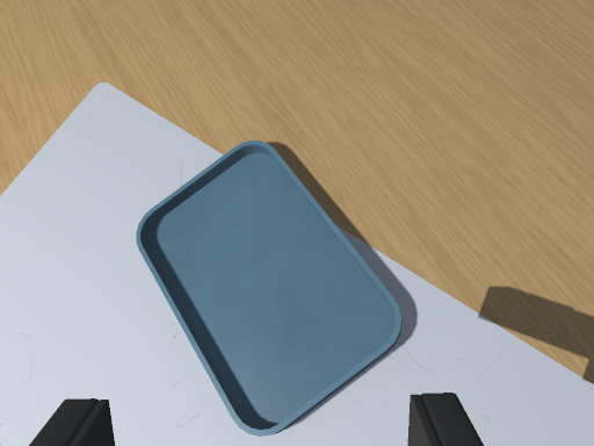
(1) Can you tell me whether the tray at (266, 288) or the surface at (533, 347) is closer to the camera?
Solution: The surface at (533, 347) is closer.
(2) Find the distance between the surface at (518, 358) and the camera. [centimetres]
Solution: I'd estimate 26.1 centimetres.
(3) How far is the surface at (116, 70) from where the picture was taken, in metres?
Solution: It's roughly 0.409 metres from the lens.
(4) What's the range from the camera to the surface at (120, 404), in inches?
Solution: Close to 12.0 inches.
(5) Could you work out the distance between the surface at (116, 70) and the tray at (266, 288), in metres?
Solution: 0.248 metres
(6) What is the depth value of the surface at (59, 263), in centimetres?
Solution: About 35.4 centimetres.
